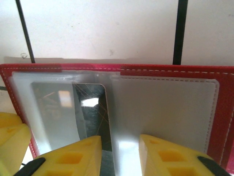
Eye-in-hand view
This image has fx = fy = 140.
Operator: What about the neighbour sleeve at x=164, y=110, within 0.067m of the jaw tips? Answer yes or no.
Robot: Yes.
